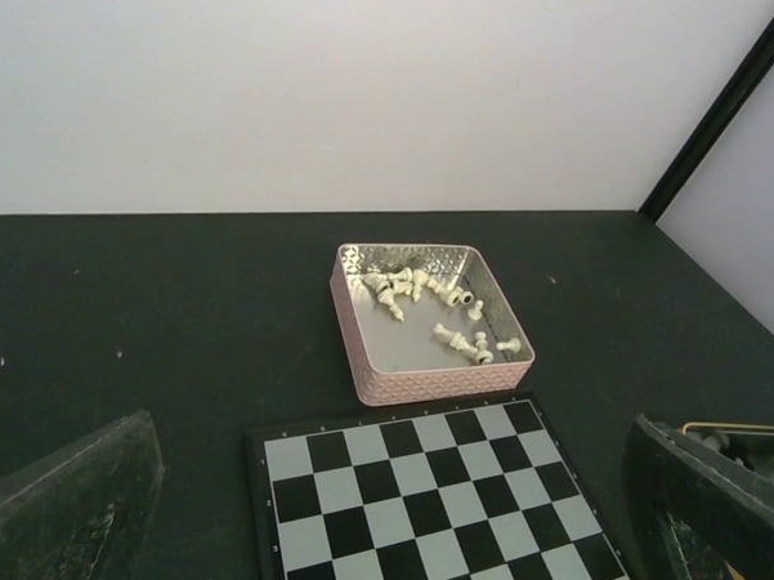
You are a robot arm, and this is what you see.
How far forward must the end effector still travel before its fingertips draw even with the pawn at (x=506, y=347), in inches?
about 14.2 in
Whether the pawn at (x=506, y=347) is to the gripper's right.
yes
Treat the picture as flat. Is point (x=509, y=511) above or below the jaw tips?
below
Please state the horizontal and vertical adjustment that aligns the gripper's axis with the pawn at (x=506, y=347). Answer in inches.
right: 4.4 in / down: 8.6 in
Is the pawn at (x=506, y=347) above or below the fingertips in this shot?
above
